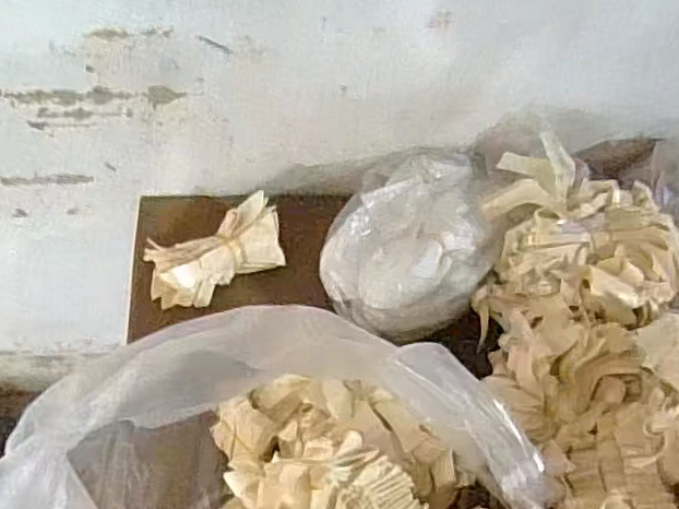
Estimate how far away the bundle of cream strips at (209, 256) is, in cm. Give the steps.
Edge pixels: (150, 286), (279, 231)
Real span ≈ 17.4 cm
Apparent span = √((279 - 150)² + (286 - 231)²) = 140 px
Focal length ≈ 670 px
Depth = focal length × real span / apparent span = 670 × 17.4 / 140 = 83.3 cm
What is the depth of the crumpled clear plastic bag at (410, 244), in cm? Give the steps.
Edge pixels: (412, 151), (412, 341)
Real span ≈ 23.5 cm
Apparent span = 341 - 151 = 190 px
Depth = focal length × real span / apparent span = 670 × 23.5 / 190 = 82.9 cm
